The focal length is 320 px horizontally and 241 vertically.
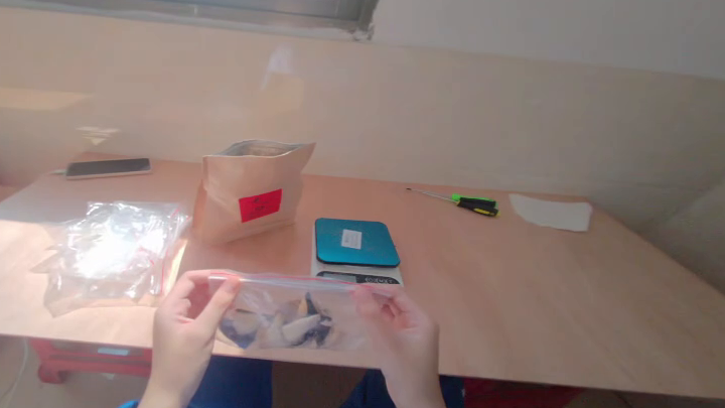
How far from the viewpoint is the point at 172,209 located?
48.7 cm

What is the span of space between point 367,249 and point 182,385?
342mm

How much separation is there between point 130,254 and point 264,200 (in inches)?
8.52

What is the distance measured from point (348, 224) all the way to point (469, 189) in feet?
1.304

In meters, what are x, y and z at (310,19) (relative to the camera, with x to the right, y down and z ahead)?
(-0.090, -0.428, 0.530)

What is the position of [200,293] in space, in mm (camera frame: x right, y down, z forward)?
(-148, 109, 276)

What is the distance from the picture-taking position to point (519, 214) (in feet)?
2.554

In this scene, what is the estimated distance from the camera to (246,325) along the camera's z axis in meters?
0.279

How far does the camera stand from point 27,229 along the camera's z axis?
0.433m

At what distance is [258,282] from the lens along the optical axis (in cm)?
27.2

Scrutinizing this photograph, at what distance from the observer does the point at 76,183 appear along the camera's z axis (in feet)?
1.772

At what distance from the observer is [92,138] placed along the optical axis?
2.254ft

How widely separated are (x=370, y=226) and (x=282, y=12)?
0.518 metres

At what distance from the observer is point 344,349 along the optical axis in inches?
12.73

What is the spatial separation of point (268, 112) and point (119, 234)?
54.0 centimetres

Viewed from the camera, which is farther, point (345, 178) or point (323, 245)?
point (345, 178)

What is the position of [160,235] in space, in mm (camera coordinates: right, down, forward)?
(-310, 66, 446)

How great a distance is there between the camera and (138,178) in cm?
60.5

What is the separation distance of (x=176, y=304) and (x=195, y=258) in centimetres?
24.8
